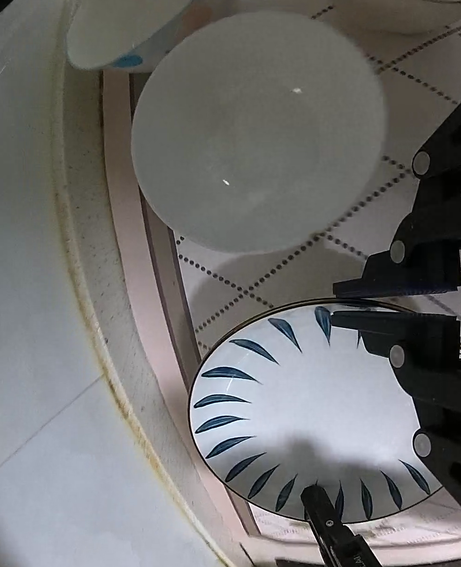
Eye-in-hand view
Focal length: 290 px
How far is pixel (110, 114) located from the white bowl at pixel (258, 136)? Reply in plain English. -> It comes to 12.9 centimeters.
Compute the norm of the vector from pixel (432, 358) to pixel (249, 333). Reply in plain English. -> Just about 10.8 centimeters.
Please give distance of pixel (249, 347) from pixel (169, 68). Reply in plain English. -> 15.7 centimeters or so.
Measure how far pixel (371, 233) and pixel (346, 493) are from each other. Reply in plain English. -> I'd say 19.4 centimeters.
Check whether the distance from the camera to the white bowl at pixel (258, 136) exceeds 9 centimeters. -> yes
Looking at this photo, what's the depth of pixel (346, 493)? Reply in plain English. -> It's roughly 16.6 centimeters from the lens.
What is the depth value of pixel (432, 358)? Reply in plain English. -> I'd say 6.0 centimeters.
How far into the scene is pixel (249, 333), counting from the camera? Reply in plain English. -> Its depth is about 15.9 centimeters.
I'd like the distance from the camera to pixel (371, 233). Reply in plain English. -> About 14.6 centimeters.
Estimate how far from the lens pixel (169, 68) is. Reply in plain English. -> About 10.4 centimeters from the camera.
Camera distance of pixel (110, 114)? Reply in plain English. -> 18.9 centimeters or so.
